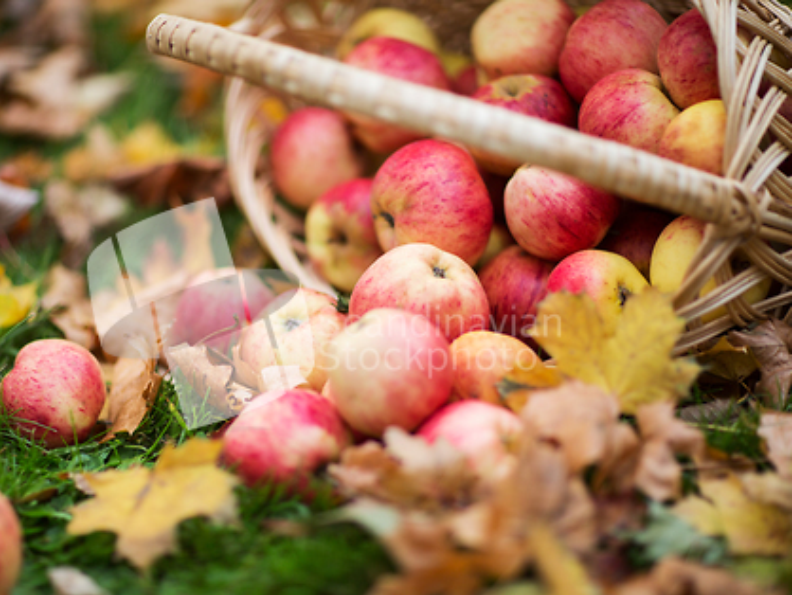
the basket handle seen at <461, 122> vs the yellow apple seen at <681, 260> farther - The yellow apple
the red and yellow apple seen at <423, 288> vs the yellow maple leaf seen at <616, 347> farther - The red and yellow apple
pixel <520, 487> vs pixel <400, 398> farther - Pixel <400, 398>
